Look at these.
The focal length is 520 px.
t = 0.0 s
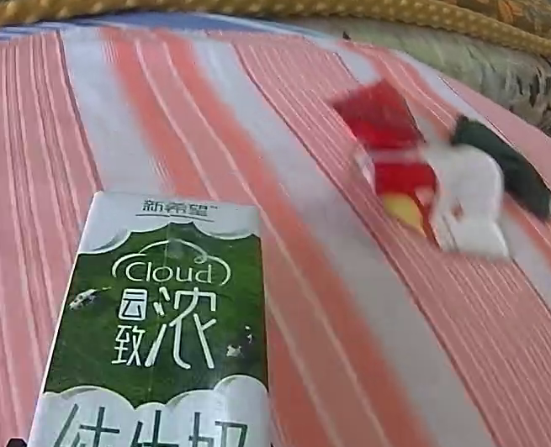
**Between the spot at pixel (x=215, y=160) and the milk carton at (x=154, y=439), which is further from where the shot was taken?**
the spot at pixel (x=215, y=160)

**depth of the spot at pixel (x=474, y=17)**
about 638 mm

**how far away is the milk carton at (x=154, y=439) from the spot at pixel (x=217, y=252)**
about 49 mm

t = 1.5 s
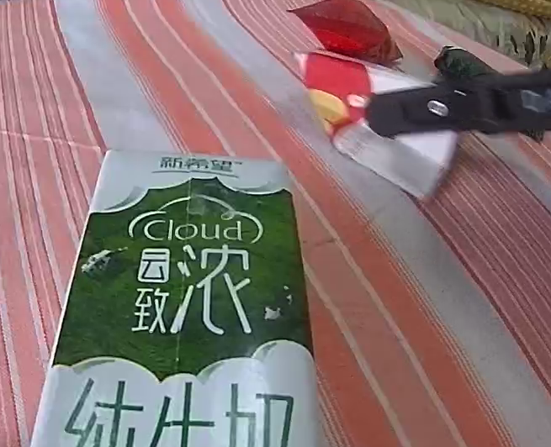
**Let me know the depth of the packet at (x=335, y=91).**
about 210 mm

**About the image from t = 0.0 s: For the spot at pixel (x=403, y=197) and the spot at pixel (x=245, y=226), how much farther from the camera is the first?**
about 111 mm

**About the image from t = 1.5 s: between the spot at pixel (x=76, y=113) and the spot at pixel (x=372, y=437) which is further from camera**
the spot at pixel (x=76, y=113)

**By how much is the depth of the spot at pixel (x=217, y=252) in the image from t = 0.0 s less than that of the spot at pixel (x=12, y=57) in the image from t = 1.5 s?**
119 mm

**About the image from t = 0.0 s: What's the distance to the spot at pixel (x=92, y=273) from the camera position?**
about 113 mm

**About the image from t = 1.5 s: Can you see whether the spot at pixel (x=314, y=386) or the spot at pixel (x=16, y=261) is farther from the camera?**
the spot at pixel (x=16, y=261)

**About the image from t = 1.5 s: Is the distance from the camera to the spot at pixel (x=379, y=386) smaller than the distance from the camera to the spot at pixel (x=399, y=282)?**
yes

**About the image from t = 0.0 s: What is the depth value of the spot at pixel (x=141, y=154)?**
about 235 mm

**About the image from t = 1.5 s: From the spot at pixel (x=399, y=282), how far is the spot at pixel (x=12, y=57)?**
about 221 mm

